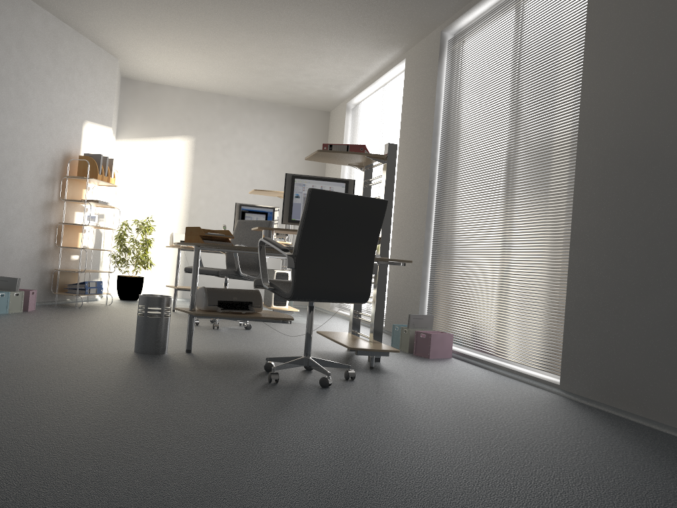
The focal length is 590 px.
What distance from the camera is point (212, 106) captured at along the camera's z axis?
8396 millimetres

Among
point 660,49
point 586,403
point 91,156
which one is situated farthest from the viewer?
point 91,156

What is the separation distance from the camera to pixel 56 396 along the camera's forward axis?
2.52m

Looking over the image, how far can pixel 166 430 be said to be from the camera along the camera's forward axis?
216cm

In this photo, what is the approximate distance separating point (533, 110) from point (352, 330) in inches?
82.9

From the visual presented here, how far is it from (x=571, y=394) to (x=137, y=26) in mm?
5440

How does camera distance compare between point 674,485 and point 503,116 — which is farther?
point 503,116

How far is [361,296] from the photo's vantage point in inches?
129

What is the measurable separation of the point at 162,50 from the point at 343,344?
182 inches

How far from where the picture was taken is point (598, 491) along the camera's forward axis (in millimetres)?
1892

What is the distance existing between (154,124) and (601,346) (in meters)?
6.76

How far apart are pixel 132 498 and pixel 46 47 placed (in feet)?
18.8

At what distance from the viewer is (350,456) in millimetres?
2035

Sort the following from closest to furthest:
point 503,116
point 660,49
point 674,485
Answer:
point 674,485, point 660,49, point 503,116

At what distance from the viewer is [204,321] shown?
5.89m

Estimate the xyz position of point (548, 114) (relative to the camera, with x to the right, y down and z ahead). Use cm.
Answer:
(142, -94, 396)

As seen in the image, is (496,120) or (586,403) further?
(496,120)

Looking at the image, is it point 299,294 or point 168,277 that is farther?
point 168,277

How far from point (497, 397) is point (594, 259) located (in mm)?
957

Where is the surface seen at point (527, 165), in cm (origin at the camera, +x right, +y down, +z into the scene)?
(134, -62, 413)

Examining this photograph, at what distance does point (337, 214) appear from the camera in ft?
10.2

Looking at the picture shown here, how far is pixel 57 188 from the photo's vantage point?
20.7 ft

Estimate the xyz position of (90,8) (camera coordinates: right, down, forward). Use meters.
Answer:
(-2.44, -2.42, 5.79)
